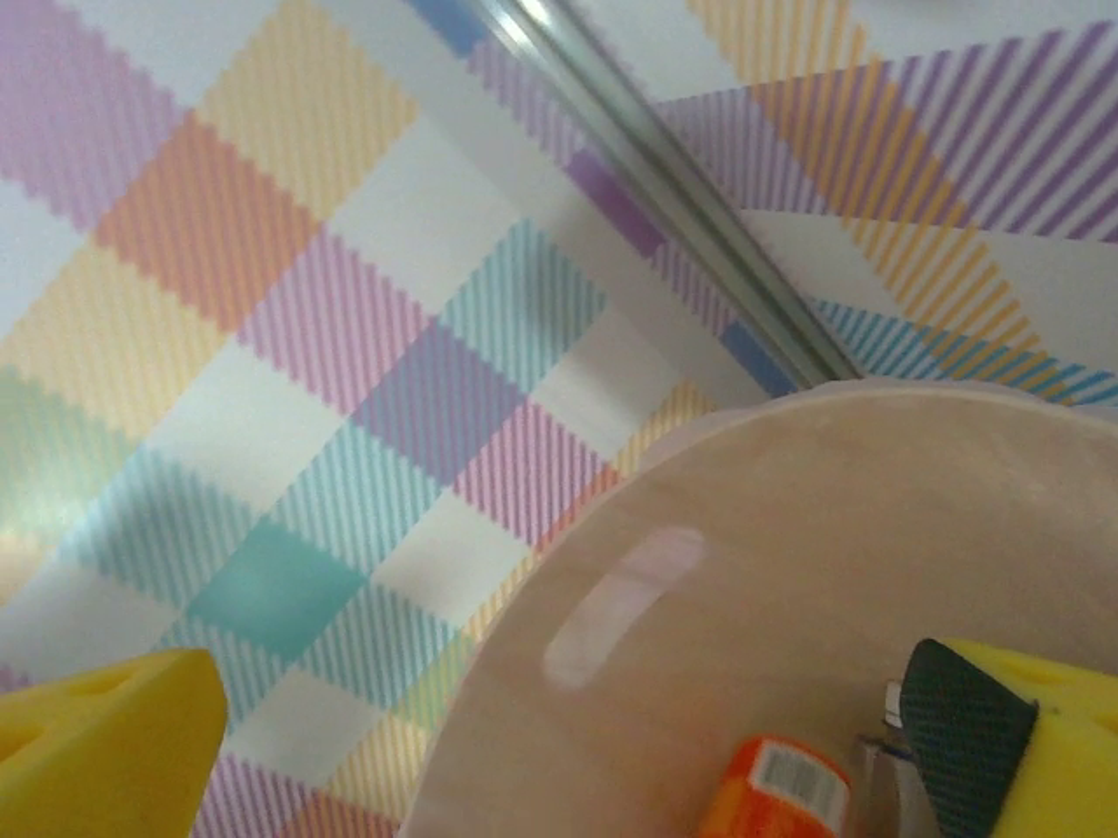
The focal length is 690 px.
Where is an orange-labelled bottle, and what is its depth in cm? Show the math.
Location: (778, 795)
Endpoints: (720, 787), (849, 787)
Size in pixels = 849 − 720 = 129 px
Real size ≈ 5.2 cm
Depth = focal length × real size / size in pixels = 690 × 5.2 / 129 = 27.8 cm
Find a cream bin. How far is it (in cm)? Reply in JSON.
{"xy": [786, 578], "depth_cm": 28.2}
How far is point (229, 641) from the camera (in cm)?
47.8
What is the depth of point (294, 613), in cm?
48.7
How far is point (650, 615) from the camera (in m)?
0.291
